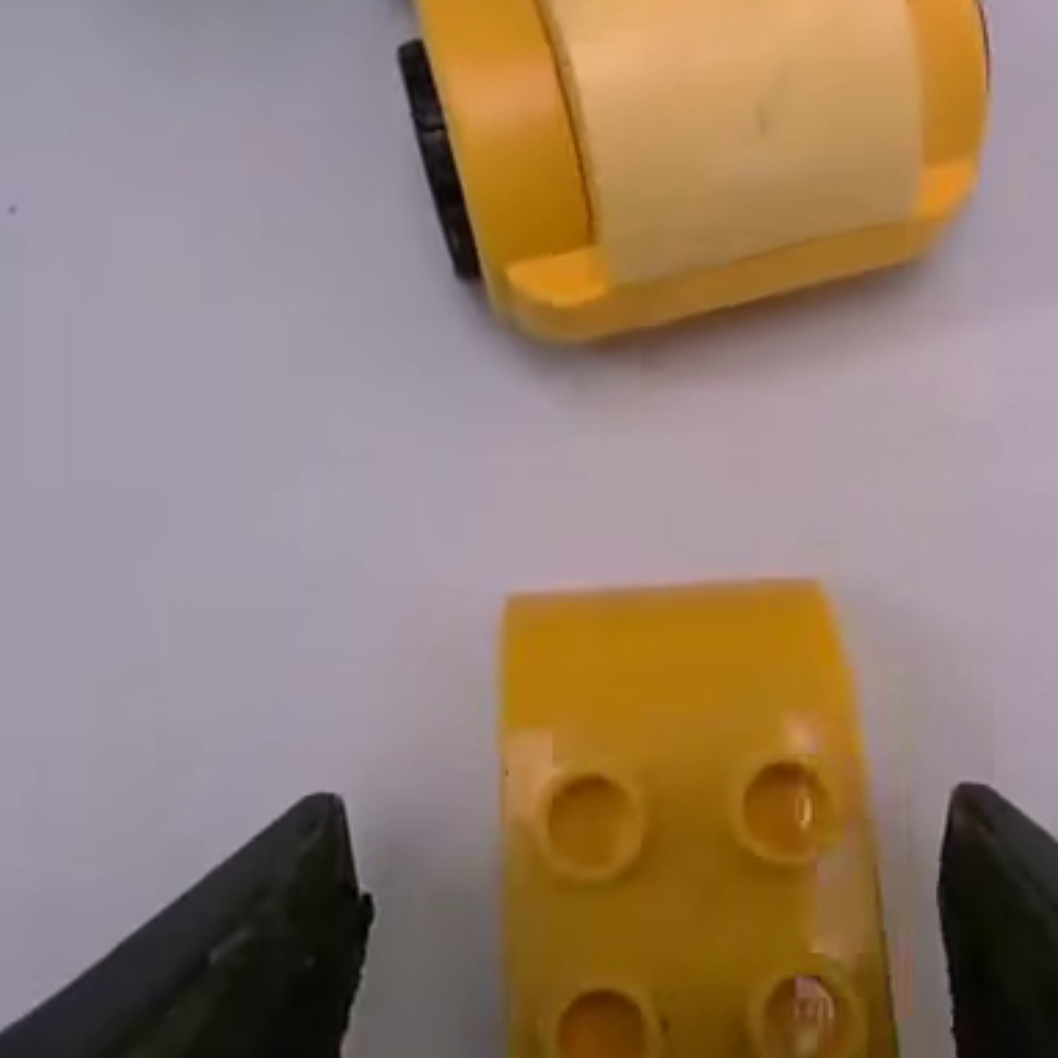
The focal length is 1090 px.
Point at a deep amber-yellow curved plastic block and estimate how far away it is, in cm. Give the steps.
Position in the image: (689, 882)
Opposite edges: (503, 854), (873, 841)
Apparent size = √((873 − 503)² + (854 − 841)²) = 370 px
Real size ≈ 2.9 cm
Distance = focal length × real size ÷ apparent size = 1090 × 2.9 ÷ 370 = 8.5 cm
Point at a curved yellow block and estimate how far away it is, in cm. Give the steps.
Position in the image: (689, 689)
Opposite edges: (503, 855), (873, 841)
Apparent size = √((873 − 503)² + (855 − 841)²) = 370 px
Real size ≈ 2.9 cm
Distance = focal length × real size ÷ apparent size = 1090 × 2.9 ÷ 370 = 8.5 cm
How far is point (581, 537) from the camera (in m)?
0.12
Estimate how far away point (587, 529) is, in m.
0.12
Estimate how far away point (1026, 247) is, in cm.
13.4
